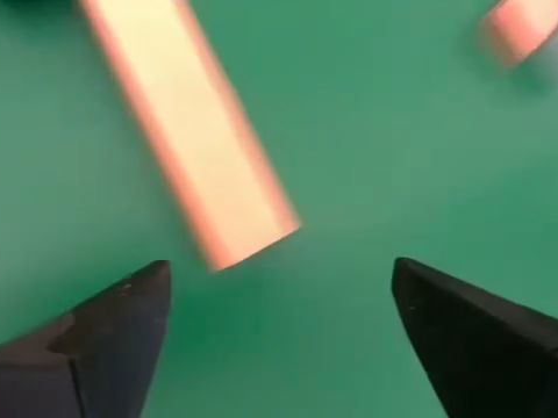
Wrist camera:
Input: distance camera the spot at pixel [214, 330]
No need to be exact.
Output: ~6 inches.
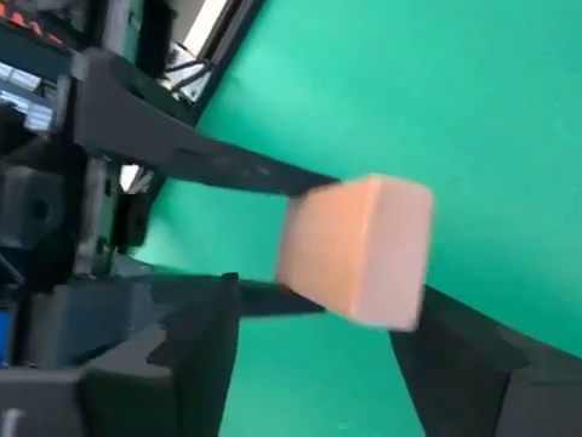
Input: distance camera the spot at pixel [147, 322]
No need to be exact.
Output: ~4 inches.
